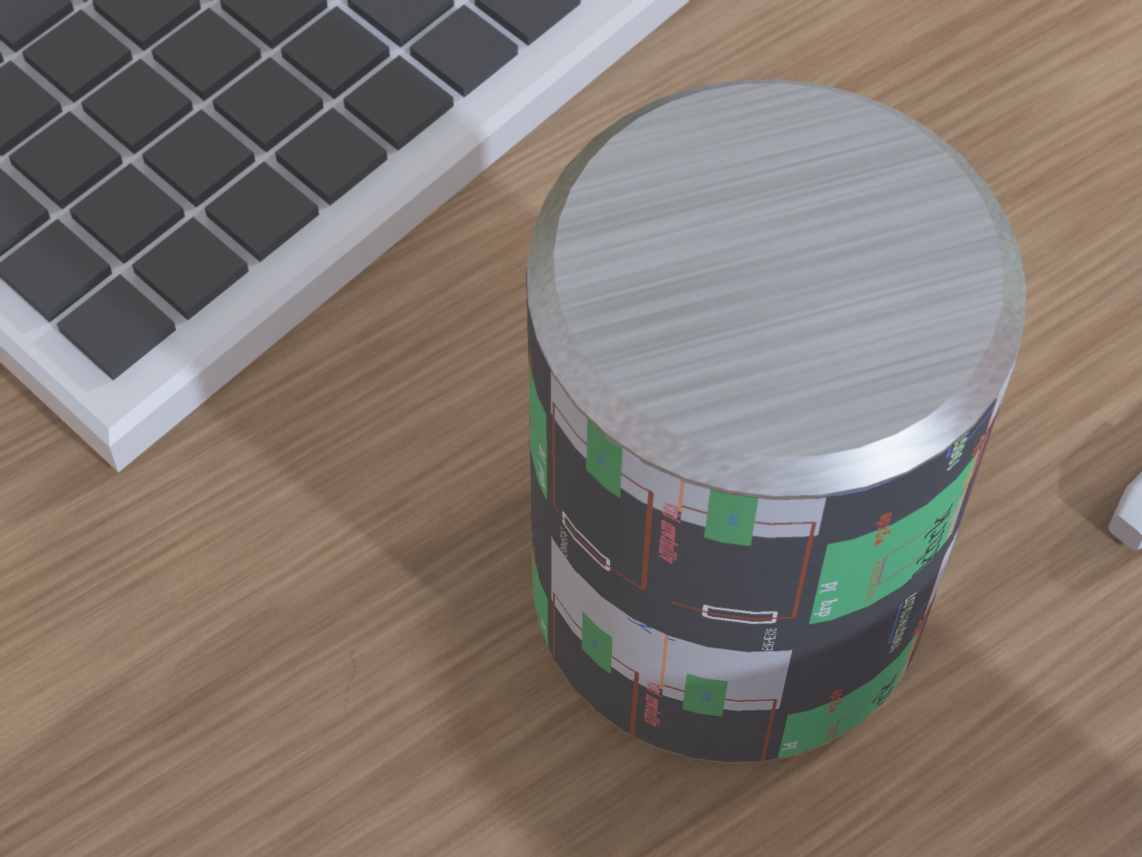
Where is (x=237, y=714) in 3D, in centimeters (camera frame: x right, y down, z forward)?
(-6.1, 5.2, 41.0)

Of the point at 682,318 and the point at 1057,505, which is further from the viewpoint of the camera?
the point at 1057,505

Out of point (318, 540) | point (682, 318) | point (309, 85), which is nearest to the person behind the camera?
point (682, 318)

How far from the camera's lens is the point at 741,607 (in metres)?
0.345

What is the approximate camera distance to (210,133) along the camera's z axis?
0.454 metres

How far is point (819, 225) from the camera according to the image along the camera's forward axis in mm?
331

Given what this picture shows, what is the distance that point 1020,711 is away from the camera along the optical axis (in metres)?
0.411

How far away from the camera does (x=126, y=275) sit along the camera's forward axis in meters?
0.441

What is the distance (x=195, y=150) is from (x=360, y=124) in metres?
0.034

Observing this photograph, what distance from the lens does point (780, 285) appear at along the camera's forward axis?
12.81 inches

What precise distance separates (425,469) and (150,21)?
0.381 ft

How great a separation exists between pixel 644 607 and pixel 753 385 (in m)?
0.054

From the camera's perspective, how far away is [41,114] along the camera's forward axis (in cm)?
45.7

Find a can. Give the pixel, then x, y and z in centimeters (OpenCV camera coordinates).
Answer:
(758, 408), at (2.6, -0.3, 31.5)

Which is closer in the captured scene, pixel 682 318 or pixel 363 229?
pixel 682 318

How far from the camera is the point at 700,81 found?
0.483m

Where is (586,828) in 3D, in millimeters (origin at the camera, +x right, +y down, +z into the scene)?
(3, 72, 399)

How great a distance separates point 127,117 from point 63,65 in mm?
20
